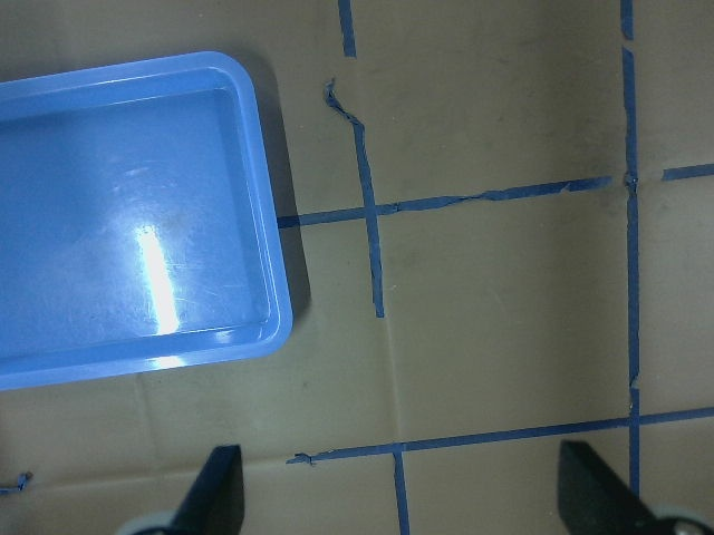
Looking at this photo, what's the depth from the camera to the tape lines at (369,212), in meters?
0.470m
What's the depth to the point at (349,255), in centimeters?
47.8cm
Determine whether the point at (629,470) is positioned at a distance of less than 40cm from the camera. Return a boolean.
false
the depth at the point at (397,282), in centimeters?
48.3cm
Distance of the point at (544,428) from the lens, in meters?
0.512m
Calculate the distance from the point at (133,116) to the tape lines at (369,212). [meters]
0.225m
